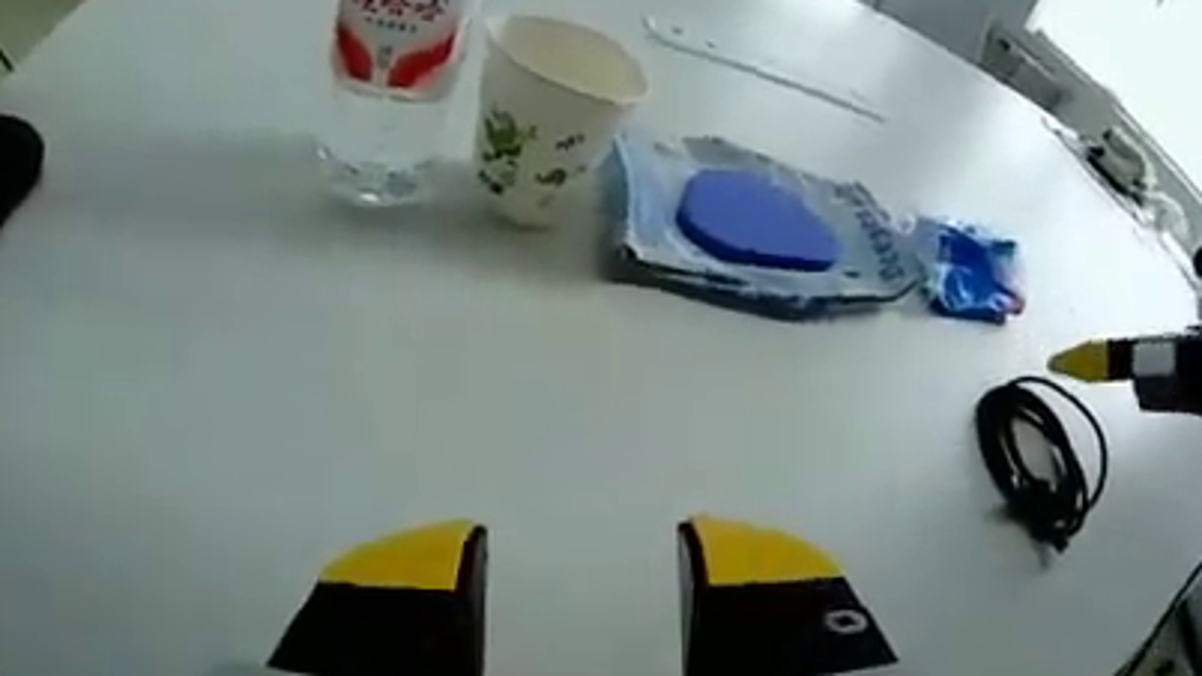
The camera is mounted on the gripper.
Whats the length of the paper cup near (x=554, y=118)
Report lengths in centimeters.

I'd put the paper cup near (x=554, y=118) at 9.0 cm.

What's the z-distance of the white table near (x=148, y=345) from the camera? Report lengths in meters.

It's roughly 0.181 m from the lens.

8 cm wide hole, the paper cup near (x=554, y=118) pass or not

Yes.

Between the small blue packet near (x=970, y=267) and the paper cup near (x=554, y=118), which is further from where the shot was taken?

It's the small blue packet.

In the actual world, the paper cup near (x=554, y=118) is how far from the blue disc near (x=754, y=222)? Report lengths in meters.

Approximately 0.147 m.

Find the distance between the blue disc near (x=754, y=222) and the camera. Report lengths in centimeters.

Roughly 34.2 cm from the viewpoint.

